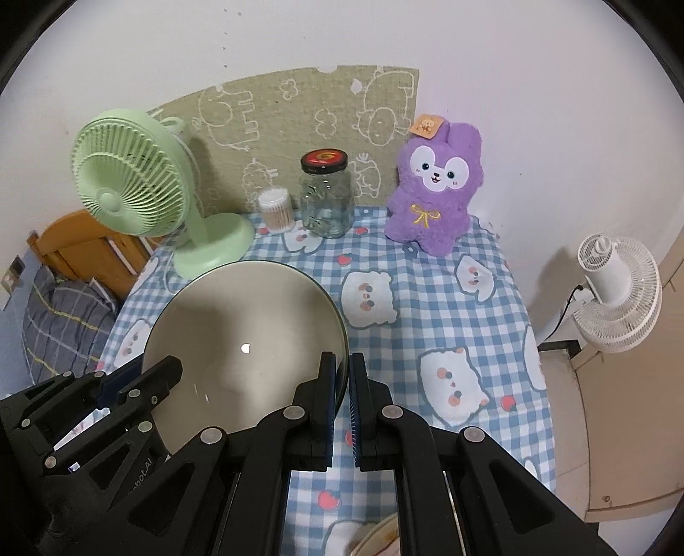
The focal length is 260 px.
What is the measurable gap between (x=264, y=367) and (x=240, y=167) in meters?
0.423

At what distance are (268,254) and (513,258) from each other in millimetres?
580

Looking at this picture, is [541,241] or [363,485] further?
[541,241]

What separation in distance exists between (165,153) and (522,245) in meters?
0.718

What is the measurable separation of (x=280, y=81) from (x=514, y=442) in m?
0.603

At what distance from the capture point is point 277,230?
0.466 m

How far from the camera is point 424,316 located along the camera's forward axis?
13.69 inches

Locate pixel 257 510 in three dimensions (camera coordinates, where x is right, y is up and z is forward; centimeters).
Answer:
(-1.8, -4.8, 4.2)

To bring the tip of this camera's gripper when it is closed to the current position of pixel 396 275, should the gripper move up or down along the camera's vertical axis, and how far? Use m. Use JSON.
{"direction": "up", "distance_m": 0.065}

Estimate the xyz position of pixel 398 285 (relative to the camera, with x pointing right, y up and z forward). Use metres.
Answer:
(0.086, 0.012, 0.379)

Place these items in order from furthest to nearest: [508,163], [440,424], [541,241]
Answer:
[541,241], [508,163], [440,424]

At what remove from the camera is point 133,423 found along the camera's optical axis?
8.5 cm

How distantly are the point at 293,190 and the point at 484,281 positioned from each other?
0.381 metres

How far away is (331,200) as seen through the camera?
38.8cm

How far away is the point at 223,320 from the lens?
16.5cm

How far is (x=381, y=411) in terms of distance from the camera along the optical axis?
7.9cm

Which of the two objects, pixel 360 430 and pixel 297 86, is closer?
pixel 360 430

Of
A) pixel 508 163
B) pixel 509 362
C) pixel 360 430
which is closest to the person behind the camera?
pixel 360 430

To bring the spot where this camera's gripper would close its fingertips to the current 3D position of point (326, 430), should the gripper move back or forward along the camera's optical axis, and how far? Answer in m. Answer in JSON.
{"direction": "back", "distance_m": 0.056}

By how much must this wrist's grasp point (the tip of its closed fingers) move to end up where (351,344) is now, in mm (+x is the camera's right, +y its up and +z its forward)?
(13, -28, 200)

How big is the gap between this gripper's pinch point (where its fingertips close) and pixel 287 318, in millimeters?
50

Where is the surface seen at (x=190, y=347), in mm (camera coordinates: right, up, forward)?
(-101, -36, 155)

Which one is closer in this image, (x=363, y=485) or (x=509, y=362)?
(x=363, y=485)

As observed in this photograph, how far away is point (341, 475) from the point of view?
0.232 meters

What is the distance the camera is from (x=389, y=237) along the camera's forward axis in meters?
0.440

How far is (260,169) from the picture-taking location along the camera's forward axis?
442mm

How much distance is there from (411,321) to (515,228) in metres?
0.389
